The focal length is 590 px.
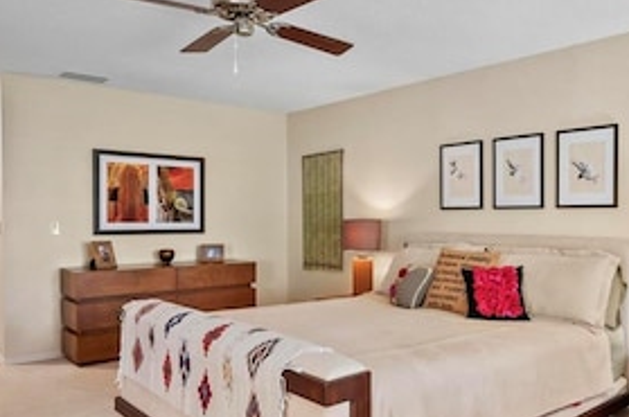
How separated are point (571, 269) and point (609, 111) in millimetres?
1144

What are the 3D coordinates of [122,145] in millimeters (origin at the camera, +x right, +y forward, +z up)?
(-1831, 6123, 639)

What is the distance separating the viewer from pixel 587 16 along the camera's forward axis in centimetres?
342

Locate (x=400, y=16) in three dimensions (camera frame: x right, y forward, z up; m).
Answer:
(0.55, 3.57, 1.19)

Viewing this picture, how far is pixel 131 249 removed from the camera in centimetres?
621

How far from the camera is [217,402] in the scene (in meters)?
2.75

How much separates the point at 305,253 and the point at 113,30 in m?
3.52

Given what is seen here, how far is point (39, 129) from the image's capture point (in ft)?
18.6

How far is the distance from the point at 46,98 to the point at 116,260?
1.62m

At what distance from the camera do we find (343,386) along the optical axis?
210 cm

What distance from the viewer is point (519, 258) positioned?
13.1 feet

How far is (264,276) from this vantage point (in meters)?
7.07

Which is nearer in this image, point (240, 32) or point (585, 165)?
point (240, 32)

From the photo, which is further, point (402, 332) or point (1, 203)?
point (1, 203)

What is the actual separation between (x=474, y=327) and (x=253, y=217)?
3.97 meters

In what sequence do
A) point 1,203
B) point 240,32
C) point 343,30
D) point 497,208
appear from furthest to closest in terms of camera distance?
point 1,203
point 497,208
point 343,30
point 240,32

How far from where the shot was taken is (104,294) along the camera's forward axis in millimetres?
5568

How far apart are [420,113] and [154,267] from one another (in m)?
2.95

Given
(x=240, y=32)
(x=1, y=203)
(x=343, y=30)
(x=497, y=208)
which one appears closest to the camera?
(x=240, y=32)

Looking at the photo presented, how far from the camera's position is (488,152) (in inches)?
183

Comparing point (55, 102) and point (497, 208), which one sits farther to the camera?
point (55, 102)

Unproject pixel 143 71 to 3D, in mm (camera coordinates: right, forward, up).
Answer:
(-1416, 5262, 1190)

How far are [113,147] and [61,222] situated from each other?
84cm
